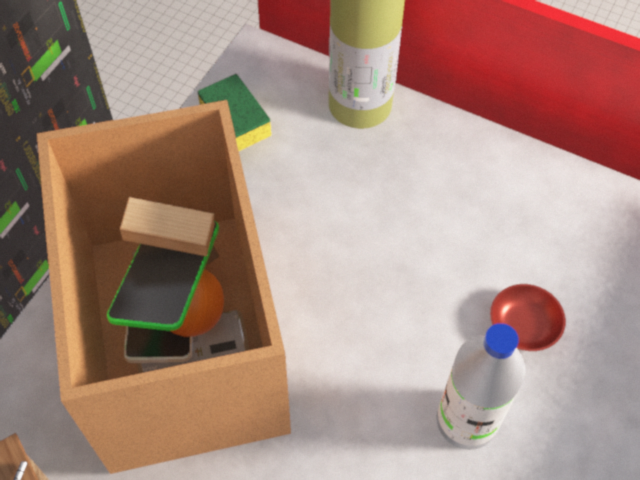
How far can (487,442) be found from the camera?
0.982 m

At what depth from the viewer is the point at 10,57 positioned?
1408 mm

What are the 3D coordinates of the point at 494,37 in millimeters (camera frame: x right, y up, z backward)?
(228, 264, -1171)

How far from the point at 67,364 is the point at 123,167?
27.4cm

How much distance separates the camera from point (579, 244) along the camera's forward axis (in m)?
1.122

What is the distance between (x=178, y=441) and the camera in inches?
36.78

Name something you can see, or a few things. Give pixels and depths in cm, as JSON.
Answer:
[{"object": "bowl", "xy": [530, 315], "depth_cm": 106.7}, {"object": "block", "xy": [167, 226], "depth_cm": 92.4}]

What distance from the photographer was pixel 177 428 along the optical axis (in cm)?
90.2

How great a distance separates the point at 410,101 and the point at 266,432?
20.23 inches

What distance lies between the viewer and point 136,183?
1.027 metres

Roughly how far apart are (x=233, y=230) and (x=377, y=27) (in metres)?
0.305

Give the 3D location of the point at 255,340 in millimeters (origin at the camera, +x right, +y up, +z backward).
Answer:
(-75, -118, -1050)

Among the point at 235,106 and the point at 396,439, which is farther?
the point at 235,106

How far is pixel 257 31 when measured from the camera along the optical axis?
130.4cm

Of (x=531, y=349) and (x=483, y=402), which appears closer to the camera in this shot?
(x=483, y=402)

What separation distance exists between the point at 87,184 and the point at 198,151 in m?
0.130

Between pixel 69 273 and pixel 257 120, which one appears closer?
pixel 69 273

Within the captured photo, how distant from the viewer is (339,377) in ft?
3.378
